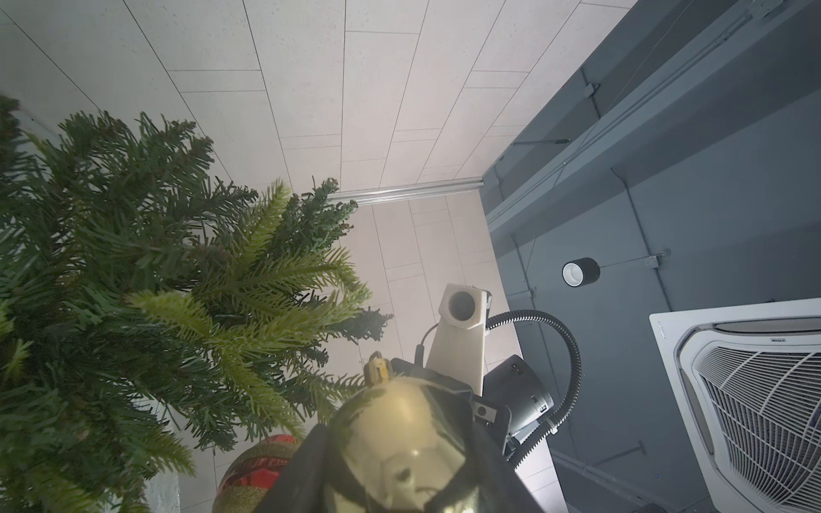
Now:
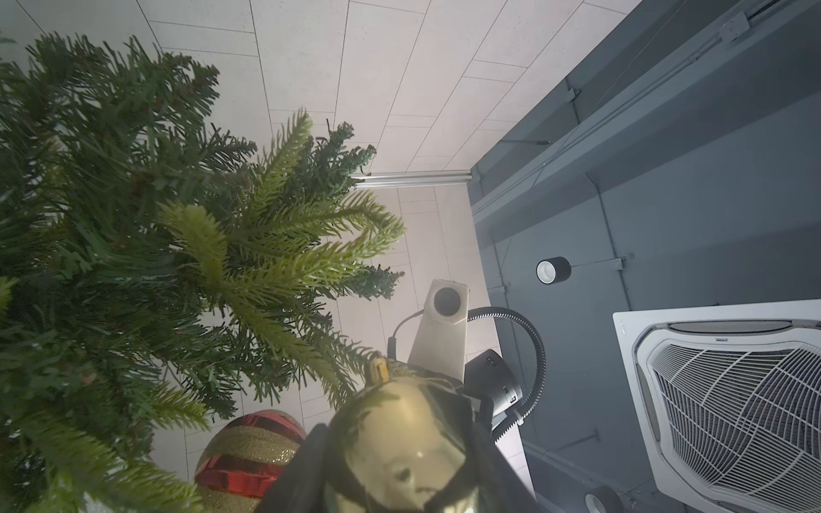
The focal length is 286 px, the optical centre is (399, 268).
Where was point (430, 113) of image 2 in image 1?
[434, 126]
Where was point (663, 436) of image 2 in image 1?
[716, 449]
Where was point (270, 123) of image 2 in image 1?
[282, 150]
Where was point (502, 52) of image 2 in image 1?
[501, 60]
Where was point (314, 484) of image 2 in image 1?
on the gripper
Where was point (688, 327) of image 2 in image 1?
[737, 327]
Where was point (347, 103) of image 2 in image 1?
[351, 124]
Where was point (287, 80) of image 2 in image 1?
[294, 109]
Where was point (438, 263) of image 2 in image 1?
[453, 272]
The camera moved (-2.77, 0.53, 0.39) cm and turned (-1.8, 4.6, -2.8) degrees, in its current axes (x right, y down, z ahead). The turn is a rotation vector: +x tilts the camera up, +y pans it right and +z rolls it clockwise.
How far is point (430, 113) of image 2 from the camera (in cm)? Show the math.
In image 1: (434, 126)
Lens distortion: small, but non-square pixels can throw off triangulation
Depth ≈ 68.7 cm
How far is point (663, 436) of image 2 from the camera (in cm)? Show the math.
In image 1: (716, 449)
Lens distortion: small, but non-square pixels can throw off triangulation
Depth ≈ 159.7 cm
